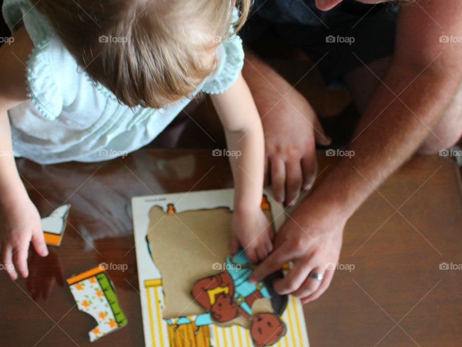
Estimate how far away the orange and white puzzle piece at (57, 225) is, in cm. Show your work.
Edges: (63, 204), (53, 246)
Real size ≈ 7.6 cm
Size in pixels = √((63 − 53)² + (246 − 204)²) = 43 px
Focal length ≈ 480 px
Depth = focal length × real size ÷ size in pixels = 480 × 7.6 ÷ 43 = 84.8 cm
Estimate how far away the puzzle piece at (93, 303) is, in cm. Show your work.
Edges: (85, 271), (109, 333)
Real size ≈ 11.1 cm
Size in pixels = √((109 − 85)² + (333 − 271)²) = 66 px
Depth = focal length × real size ÷ size in pixels = 480 × 11.1 ÷ 66 = 80.7 cm
